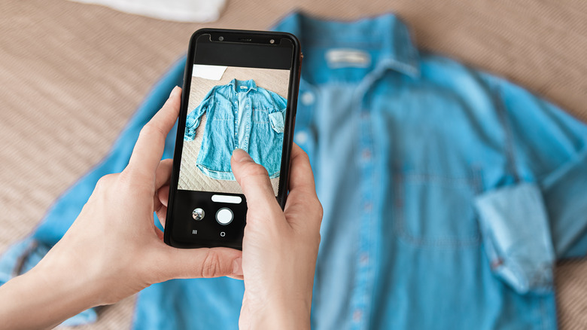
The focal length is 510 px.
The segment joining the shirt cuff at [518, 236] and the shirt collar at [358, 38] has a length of two hundred ninety-eight millimetres.
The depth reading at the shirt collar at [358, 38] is six hundred thirty-one millimetres.
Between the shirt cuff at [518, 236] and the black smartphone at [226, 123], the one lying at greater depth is the shirt cuff.
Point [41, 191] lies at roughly five hundred forty millimetres from the camera.
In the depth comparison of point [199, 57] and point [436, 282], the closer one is point [199, 57].
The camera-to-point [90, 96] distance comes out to five hundred sixty-seven millimetres.
